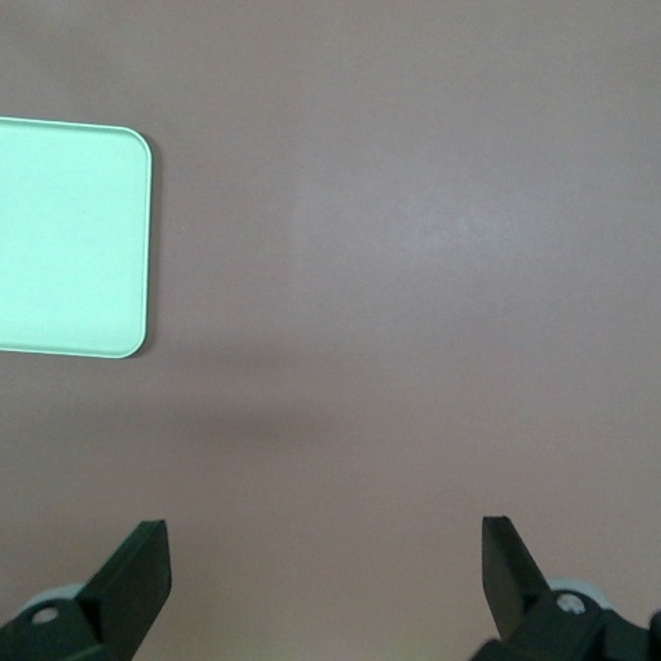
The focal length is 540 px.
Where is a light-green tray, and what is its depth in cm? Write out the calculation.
Position in the image: (35, 207)
Opposite edges: (26, 351), (36, 119)
Size in the image = sqrt((36 - 26)^2 + (351 - 119)^2) = 232 px
Actual size ≈ 26.7 cm
Depth = focal length * actual size / size in the image = 540 * 26.7 / 232 = 62.1 cm
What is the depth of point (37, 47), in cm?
59.5
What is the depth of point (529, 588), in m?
0.113
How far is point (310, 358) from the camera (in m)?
0.639
